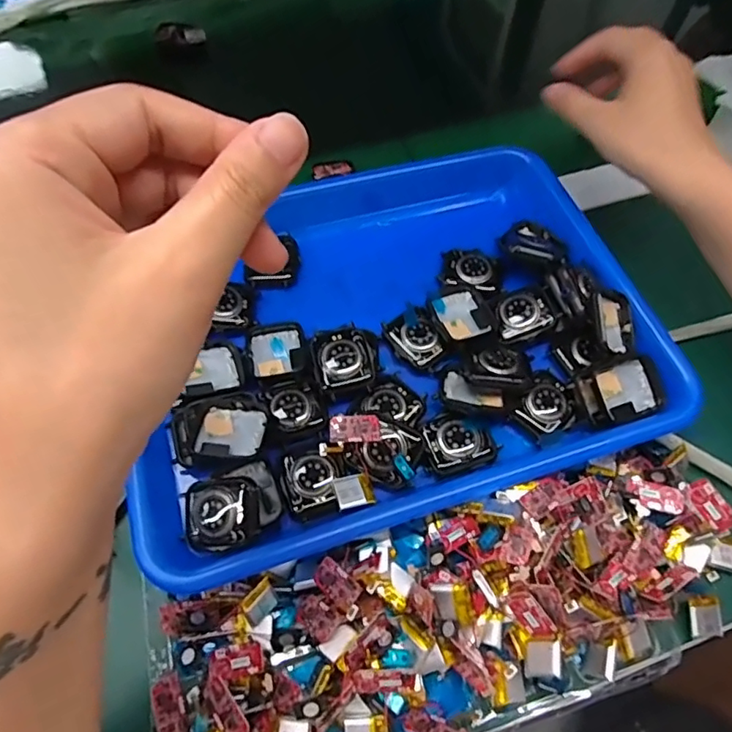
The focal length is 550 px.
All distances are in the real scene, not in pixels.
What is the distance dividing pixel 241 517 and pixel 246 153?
0.20 meters

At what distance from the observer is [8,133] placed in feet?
0.38

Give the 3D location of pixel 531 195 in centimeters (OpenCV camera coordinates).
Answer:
(12.5, -12.9, 41.3)

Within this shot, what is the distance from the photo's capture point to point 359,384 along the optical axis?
0.33 meters

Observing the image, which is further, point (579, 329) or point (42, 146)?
point (579, 329)

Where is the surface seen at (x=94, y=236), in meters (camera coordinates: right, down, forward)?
(-0.063, -0.030, 0.126)

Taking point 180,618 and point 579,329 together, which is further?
point 579,329

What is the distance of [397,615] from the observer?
28.4cm

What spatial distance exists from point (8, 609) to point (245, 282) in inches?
10.58

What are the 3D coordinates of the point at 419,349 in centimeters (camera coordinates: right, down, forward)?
(3.4, -1.0, 34.8)

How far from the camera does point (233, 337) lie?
34.4 cm

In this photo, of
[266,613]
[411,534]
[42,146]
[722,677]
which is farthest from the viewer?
[722,677]

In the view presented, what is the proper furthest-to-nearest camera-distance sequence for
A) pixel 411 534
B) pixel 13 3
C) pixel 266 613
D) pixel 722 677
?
pixel 722 677, pixel 13 3, pixel 411 534, pixel 266 613

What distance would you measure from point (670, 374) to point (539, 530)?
137 mm

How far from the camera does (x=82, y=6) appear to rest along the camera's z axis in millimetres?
590

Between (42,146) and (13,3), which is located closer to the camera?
(42,146)

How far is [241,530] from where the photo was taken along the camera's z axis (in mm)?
284

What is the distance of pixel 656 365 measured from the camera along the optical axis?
0.34 meters

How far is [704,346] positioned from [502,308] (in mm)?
151

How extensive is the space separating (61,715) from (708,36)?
1.14 m

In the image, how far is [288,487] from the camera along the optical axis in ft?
1.00

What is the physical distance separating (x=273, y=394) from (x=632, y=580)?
225 millimetres

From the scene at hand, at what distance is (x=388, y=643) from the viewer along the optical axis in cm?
26.7
